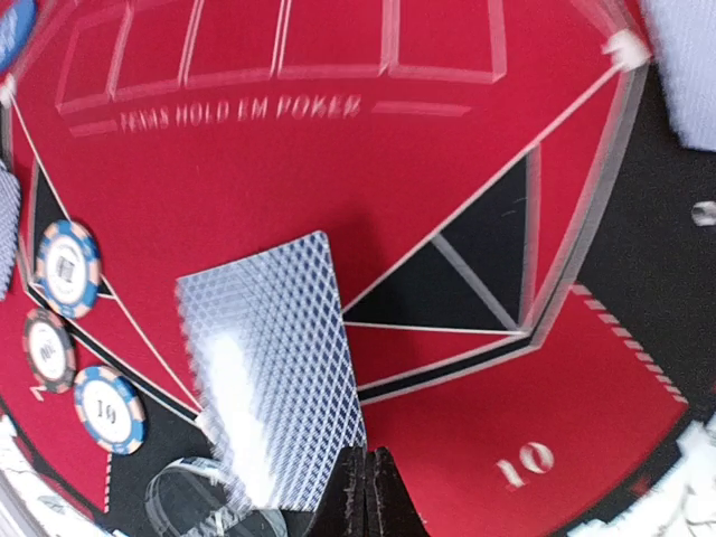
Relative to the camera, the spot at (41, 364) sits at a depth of 130 mm.
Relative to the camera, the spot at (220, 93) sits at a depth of 116 mm.
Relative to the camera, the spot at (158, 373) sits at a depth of 124 mm.
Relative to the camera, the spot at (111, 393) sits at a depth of 125 mm.
